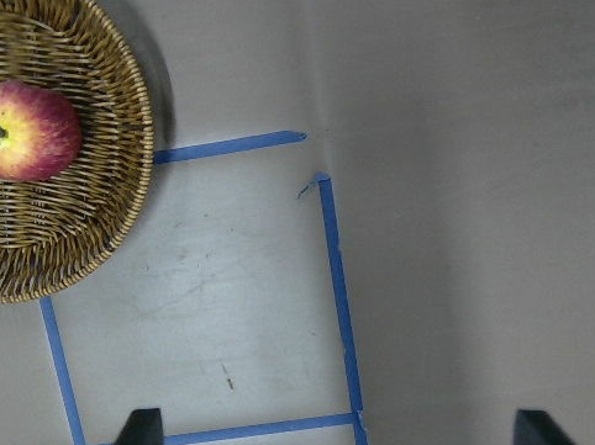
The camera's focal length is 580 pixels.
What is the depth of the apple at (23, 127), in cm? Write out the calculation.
Real size ≈ 6.6 cm
Endpoints: (23, 83), (23, 180)
Size in the image = 180 - 83 = 97 px
Distance from the camera = focal length × real size / size in the image = 580 × 6.6 / 97 = 39.5 cm
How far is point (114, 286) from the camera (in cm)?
46.2
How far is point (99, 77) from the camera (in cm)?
42.0
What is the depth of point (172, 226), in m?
0.450
